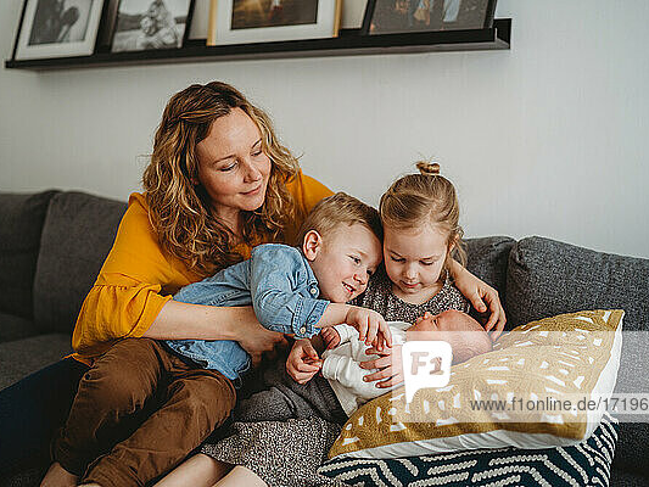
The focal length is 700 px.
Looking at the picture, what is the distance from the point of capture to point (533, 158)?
189cm

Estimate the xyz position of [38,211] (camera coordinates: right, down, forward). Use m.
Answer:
(-1.06, -0.12, 2.57)

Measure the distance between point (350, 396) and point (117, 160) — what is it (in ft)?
5.63

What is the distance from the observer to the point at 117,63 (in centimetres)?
257

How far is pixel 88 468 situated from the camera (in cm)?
132

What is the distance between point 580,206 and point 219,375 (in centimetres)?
104

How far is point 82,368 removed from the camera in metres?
1.70

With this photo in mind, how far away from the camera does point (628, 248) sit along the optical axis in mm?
1820

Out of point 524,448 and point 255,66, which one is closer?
point 524,448

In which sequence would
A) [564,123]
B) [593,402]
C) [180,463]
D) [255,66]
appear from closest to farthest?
[593,402], [180,463], [564,123], [255,66]

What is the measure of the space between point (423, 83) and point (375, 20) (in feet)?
0.74

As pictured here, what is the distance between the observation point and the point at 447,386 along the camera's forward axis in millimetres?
1245

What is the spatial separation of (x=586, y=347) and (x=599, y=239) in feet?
2.08

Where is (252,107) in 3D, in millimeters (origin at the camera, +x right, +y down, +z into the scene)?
(-173, -326, 1678)

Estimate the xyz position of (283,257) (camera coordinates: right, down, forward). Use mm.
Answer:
(-88, 30, 1491)

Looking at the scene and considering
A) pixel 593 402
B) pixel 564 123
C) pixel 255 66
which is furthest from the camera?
pixel 255 66

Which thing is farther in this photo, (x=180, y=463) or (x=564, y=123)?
(x=564, y=123)

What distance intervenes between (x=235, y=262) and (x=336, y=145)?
0.66 metres

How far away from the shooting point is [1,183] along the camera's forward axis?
10.4 feet

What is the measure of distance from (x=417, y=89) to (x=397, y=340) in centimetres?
90

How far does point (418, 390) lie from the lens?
4.22 feet

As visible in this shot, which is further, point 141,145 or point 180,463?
point 141,145

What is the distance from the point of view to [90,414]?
139cm
